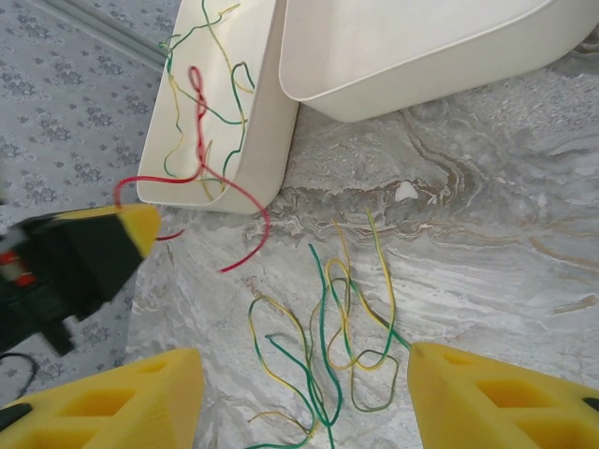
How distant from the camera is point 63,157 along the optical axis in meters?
0.65

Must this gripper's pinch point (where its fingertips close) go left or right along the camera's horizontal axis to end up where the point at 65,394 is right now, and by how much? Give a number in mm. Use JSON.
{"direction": "left", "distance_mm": 46}

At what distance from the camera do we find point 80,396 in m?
0.07

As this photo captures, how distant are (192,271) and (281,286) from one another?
0.617ft

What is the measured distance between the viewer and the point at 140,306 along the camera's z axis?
0.62 metres

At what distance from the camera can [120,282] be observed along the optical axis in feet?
0.78

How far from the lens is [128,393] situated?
7.1 cm

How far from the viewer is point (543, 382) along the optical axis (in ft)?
0.23

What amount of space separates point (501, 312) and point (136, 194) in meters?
0.69

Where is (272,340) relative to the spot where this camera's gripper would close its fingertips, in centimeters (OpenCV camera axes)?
(-3.1, 8.9, 30.1)

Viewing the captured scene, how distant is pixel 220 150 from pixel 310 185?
20.0 cm

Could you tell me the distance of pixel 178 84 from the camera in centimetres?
58.4

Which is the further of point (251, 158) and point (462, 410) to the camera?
point (251, 158)

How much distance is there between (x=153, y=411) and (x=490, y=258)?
258mm

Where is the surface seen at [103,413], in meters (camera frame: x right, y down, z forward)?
(-0.040, 0.038, 0.073)

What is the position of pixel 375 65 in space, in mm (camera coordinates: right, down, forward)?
(76, -162, 371)

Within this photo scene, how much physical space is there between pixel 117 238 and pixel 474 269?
0.25 m

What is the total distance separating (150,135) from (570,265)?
0.53m

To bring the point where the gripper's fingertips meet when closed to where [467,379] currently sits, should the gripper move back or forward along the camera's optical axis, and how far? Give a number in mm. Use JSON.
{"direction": "back", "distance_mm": 23}

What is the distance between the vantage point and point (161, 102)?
560mm

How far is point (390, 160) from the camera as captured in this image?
13.42 inches

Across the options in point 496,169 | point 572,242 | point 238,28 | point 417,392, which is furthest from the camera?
point 238,28

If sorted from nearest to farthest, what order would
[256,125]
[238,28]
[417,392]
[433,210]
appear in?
[417,392] → [433,210] → [256,125] → [238,28]

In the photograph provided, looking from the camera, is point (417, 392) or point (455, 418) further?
point (417, 392)

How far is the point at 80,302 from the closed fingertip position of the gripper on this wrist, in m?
0.18

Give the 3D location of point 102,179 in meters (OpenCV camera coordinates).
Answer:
(-0.381, -0.088, 0.697)

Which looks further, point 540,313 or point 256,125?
point 256,125
